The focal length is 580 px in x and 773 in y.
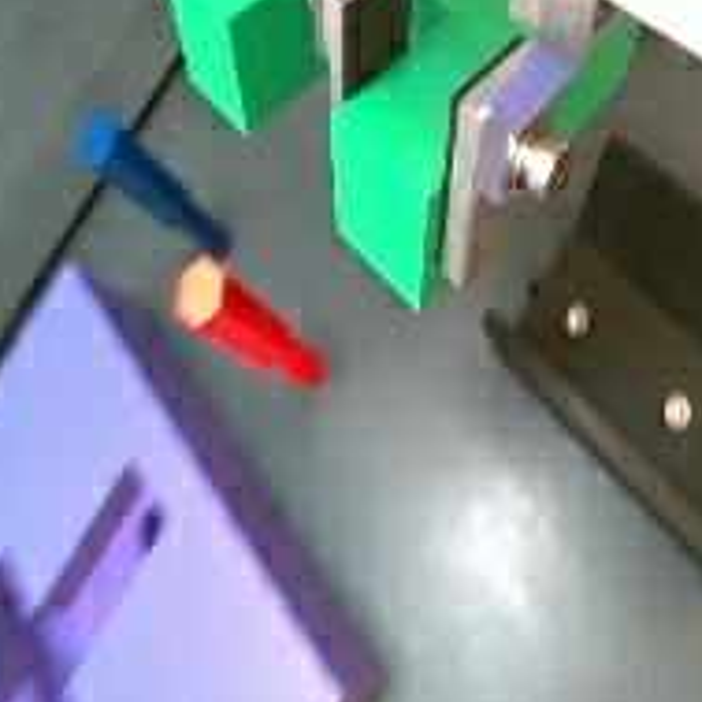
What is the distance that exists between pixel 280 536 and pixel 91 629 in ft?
0.343

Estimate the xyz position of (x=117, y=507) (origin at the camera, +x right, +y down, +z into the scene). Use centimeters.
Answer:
(-11.6, 5.8, 29.7)

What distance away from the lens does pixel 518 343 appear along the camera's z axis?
0.756ft

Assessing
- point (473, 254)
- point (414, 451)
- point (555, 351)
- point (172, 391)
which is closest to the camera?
point (473, 254)

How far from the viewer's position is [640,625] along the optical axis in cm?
23.9

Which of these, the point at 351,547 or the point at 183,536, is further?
the point at 351,547

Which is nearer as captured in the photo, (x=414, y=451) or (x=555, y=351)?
(x=555, y=351)

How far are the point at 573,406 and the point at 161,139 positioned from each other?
306 millimetres

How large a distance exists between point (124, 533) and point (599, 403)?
0.238 metres

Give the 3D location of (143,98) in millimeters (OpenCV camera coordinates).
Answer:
(-142, -130, 398)

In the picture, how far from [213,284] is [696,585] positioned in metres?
0.216

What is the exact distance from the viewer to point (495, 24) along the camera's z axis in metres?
0.157

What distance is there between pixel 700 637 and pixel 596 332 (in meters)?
0.102

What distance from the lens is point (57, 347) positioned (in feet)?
1.047

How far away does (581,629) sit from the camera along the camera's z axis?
0.247 meters

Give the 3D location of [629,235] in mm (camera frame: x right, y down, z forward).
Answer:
(124, -38, 250)

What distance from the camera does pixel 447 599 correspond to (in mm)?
271

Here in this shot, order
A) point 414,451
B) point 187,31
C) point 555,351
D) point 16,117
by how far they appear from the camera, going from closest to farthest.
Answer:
point 187,31, point 555,351, point 414,451, point 16,117

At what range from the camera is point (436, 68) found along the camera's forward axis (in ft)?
0.486

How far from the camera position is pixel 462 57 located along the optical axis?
150mm

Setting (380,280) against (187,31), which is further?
(380,280)

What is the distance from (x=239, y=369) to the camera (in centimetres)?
33.8

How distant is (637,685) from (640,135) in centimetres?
18.8
